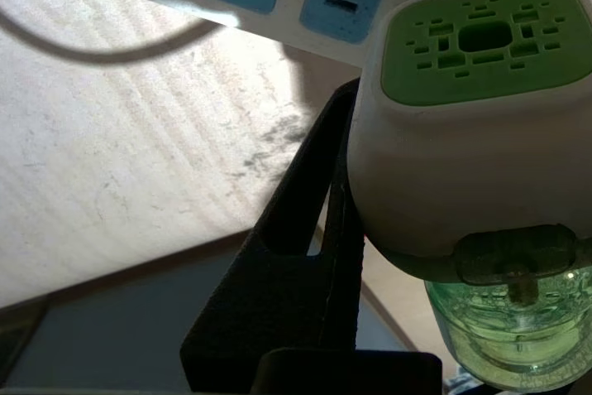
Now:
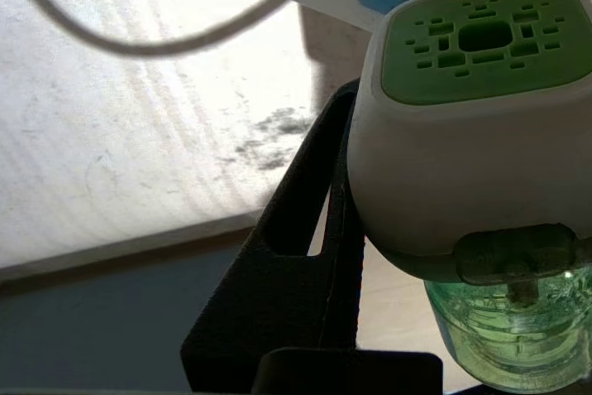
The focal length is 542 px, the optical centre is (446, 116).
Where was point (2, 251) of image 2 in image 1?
[25, 283]
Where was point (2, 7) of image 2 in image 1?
out of view
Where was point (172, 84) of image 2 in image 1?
[168, 104]
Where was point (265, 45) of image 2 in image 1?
[260, 53]
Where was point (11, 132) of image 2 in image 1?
[12, 167]
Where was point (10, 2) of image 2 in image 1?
out of view
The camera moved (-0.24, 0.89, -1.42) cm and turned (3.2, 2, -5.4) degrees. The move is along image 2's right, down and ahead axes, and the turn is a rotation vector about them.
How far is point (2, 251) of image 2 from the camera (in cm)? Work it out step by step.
Match in image 1: (25, 283)
Lens distortion: too large to triangulate
Depth ~ 25.7 cm
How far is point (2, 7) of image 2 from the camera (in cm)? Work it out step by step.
Match in image 1: out of view, so can't triangulate
Depth ~ 19.2 cm
